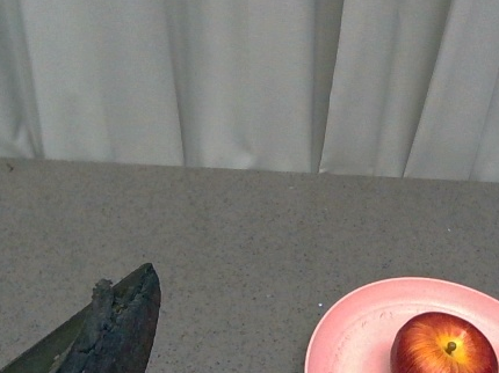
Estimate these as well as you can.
### how much further forward from the gripper tips to the apple
15.0 cm.

### is the apple left of the jaws
Write 1 for yes and 0 for no.
0

### In the wrist cam view, is the apple up or down from where the gripper points, and by how much?
20.5 cm down.

